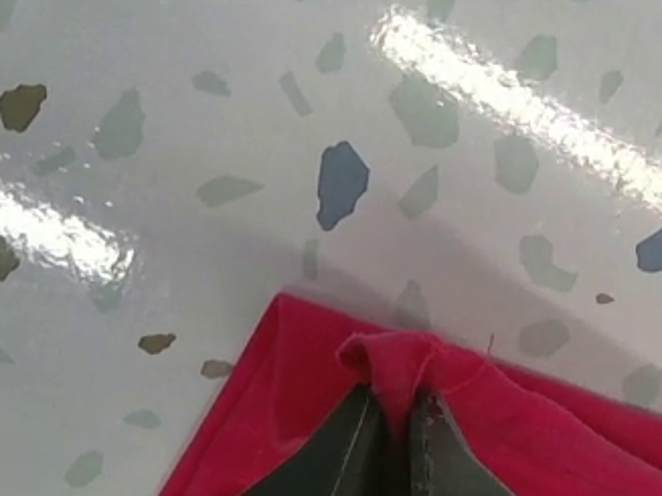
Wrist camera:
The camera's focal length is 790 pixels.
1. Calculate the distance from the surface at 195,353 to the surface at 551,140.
Taking depth into account, the surface at 195,353 and the surface at 551,140 are 105 mm apart.
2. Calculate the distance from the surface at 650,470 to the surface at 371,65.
Taking depth into account, the surface at 650,470 and the surface at 371,65 are 134 mm apart.
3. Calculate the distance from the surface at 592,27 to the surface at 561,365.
Taking depth into account, the surface at 592,27 and the surface at 561,365 are 90 mm apart.
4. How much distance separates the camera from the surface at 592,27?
From where the picture was taken, the surface at 592,27 is about 191 mm away.
